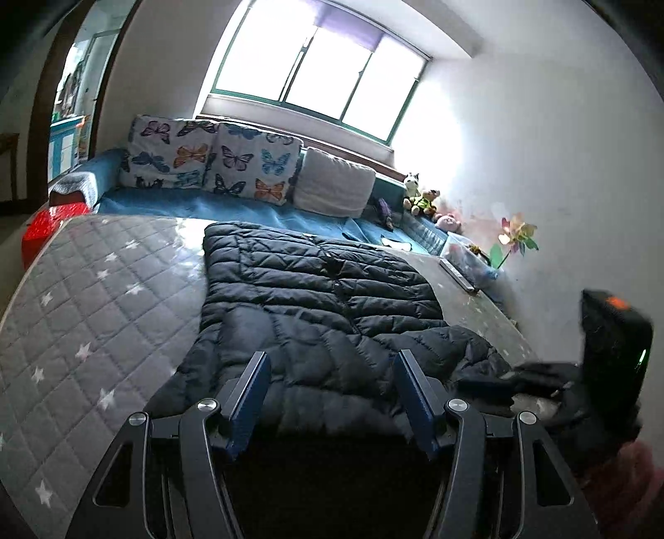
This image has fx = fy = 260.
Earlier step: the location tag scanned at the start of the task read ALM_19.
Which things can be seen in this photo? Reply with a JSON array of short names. ["gripper jaws", "puffer jacket", "quilted cover with stars", "sofa", "pillows", "stuffed toys", "window", "artificial flower", "doorway"]
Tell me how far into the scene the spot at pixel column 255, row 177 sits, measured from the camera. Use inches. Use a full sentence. The distance between the lens and the spot at pixel column 255, row 177 is 65.3 in.
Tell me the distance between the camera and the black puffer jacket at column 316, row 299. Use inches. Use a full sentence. The black puffer jacket at column 316, row 299 lies at roughly 14.8 in from the camera.
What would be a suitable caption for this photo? A gripper faces a dark quilted garment spread out in front of a blue sofa beneath a bright window.
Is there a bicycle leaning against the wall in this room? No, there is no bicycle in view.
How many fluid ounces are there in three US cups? There are 24 US fluid ounces in three US cups.
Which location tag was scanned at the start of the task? The location tag scanned at the start was ALM_19.
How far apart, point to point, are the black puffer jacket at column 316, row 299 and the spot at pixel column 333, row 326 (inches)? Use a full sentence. The straight-line distance between the black puffer jacket at column 316, row 299 and the spot at pixel column 333, row 326 is 2.1 in.
